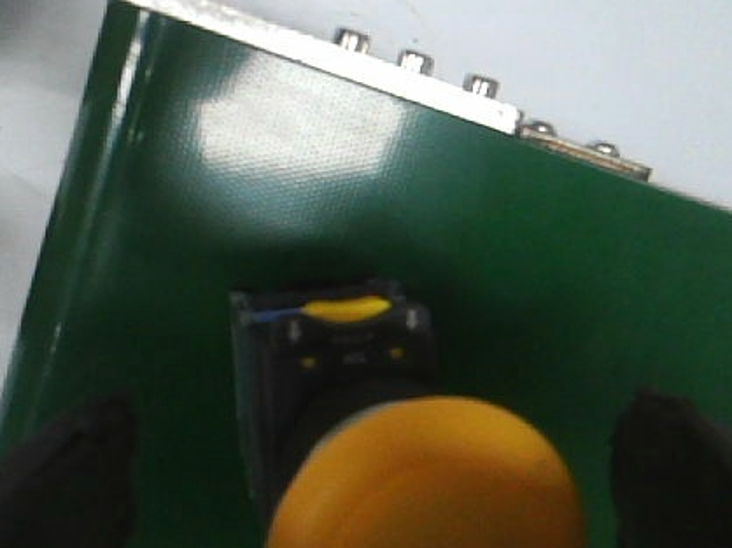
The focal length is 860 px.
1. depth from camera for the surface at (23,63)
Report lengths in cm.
20.9 centimetres
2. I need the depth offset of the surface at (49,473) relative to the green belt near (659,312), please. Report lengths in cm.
-9.0 centimetres
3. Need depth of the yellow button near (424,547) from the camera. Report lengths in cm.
10.8 centimetres
